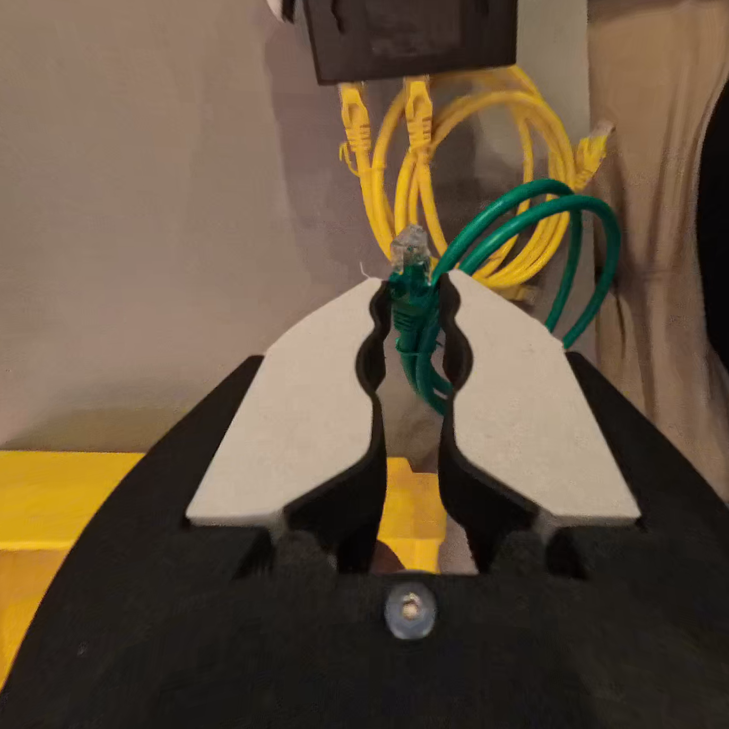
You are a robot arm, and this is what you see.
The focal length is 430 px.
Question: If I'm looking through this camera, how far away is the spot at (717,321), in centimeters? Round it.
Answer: 28 centimeters

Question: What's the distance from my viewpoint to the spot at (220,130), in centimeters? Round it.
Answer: 25 centimeters

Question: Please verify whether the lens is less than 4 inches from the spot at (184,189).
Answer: no

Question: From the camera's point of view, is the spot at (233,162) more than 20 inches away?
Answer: no

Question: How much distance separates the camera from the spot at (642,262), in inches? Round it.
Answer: 12 inches

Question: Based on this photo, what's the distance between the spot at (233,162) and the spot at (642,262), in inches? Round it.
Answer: 12 inches

